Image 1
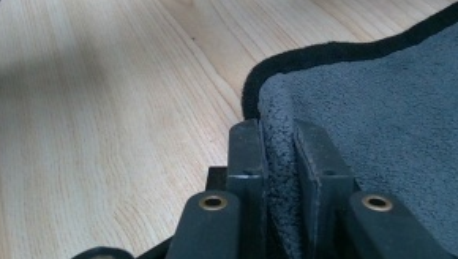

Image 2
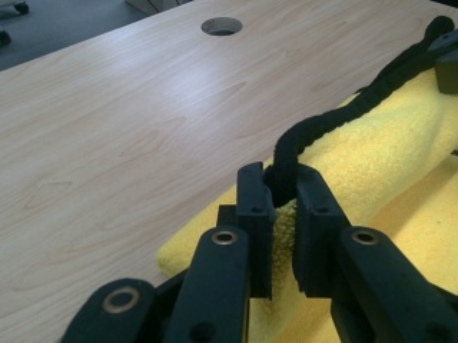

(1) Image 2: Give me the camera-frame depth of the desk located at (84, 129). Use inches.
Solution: 10.2 inches
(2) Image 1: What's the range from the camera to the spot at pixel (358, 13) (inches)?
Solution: 6.9 inches
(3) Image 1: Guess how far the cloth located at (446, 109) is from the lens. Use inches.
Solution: 4.7 inches
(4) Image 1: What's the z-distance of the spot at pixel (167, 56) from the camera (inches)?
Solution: 7.1 inches
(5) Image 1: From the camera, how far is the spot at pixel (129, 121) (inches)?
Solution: 6.3 inches
